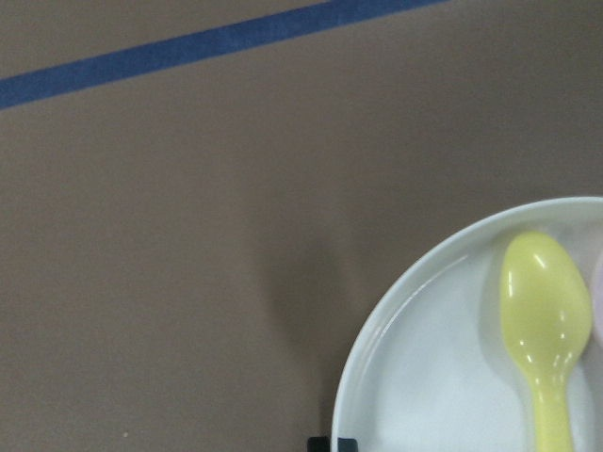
Measured in 3D, the distance from the point at (x=456, y=232) to the point at (x=46, y=132) is 154 mm.
Measured from the camera, the point at (x=548, y=145) is 171 mm away.
The depth of the point at (x=456, y=232) is 168 mm.
The straight-line distance between the point at (x=82, y=125) and the point at (x=89, y=113) is 5 mm.
In camera coordinates, the point at (x=46, y=132) has a depth of 154 mm.
